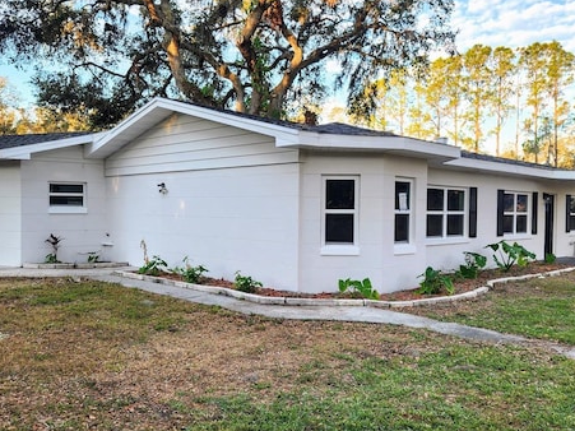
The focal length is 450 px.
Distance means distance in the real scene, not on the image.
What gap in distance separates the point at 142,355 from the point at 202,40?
15459 millimetres

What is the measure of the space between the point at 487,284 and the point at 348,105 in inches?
525

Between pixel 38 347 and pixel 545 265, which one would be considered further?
pixel 545 265

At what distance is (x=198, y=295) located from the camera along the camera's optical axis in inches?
319

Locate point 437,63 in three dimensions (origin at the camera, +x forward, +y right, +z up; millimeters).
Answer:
(33859, 11396, 11517)

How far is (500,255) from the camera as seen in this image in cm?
1200

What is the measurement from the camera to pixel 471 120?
35.2 meters

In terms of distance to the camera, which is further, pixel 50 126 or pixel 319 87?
pixel 50 126

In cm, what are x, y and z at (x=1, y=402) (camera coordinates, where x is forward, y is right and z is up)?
(374, -230, -151)

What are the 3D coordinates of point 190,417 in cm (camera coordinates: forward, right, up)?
(345, -73, -153)

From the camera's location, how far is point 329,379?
13.8 ft

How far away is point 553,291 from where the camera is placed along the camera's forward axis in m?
8.90

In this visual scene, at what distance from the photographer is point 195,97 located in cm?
1801

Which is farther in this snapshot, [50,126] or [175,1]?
[50,126]

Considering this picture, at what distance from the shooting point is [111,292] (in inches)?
321

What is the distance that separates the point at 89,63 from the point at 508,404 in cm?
1933

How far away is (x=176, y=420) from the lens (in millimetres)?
3412

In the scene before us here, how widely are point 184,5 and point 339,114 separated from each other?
24.5 metres

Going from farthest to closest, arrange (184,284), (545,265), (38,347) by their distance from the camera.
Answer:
(545,265)
(184,284)
(38,347)

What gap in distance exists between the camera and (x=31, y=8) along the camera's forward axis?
1604 cm

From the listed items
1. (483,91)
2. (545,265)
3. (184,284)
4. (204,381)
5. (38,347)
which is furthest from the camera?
(483,91)

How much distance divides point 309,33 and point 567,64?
77.6 ft

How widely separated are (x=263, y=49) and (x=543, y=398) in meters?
18.0
